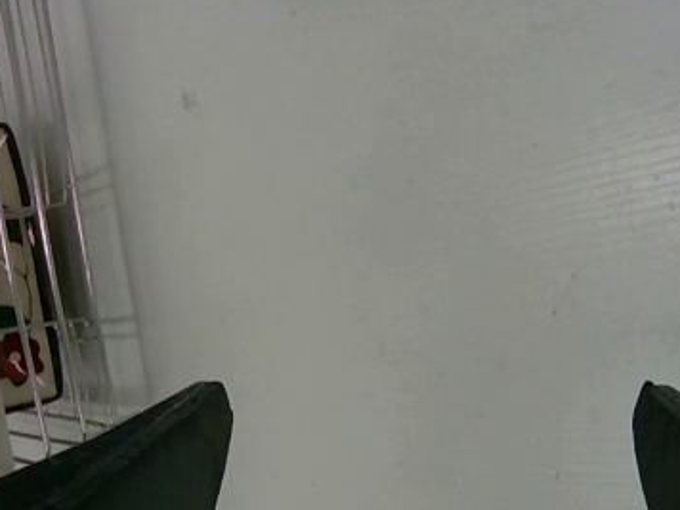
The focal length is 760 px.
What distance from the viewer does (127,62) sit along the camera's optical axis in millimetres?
511

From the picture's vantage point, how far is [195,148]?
46.3 centimetres

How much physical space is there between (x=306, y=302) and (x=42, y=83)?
1.071ft

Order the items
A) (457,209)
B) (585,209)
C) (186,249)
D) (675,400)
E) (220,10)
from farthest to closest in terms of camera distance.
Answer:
(186,249), (220,10), (457,209), (585,209), (675,400)

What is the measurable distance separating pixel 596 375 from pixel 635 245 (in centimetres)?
5.3

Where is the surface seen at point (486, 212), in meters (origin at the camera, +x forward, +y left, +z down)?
(0.308, -0.061, -0.017)

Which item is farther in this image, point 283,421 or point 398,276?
point 283,421

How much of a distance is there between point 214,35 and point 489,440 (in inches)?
10.57

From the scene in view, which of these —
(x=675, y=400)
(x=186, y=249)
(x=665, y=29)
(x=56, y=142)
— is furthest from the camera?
(x=56, y=142)

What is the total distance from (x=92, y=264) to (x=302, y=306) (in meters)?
0.25

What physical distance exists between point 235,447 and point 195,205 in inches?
5.97

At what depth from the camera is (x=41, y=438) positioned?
0.71 m

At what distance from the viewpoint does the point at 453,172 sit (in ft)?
1.04

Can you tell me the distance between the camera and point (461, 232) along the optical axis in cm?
31.8

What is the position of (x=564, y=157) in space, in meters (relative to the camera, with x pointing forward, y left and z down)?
(0.277, -0.084, -0.037)

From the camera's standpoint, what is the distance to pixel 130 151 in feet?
1.72

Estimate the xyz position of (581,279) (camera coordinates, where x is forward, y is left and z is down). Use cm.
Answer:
(27.7, -9.1, 0.9)

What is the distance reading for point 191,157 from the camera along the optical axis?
1.535 ft

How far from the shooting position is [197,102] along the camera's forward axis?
0.46 meters

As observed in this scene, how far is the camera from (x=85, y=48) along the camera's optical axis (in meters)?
0.55

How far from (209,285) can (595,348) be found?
263 millimetres

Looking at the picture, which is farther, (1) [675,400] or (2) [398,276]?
(2) [398,276]

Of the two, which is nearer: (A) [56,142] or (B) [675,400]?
(B) [675,400]
